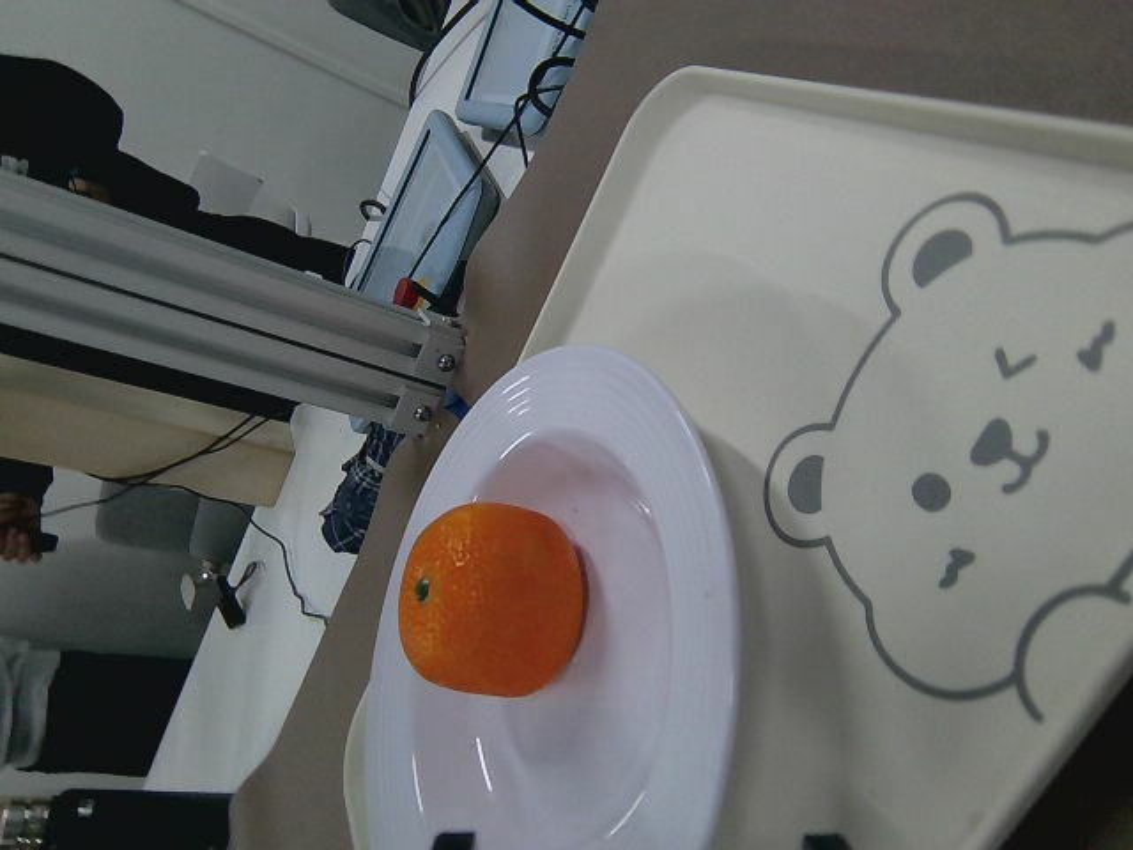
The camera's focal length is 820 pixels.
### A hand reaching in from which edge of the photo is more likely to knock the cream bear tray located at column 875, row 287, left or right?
Right.

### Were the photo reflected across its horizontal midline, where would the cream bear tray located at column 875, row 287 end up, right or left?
Right.

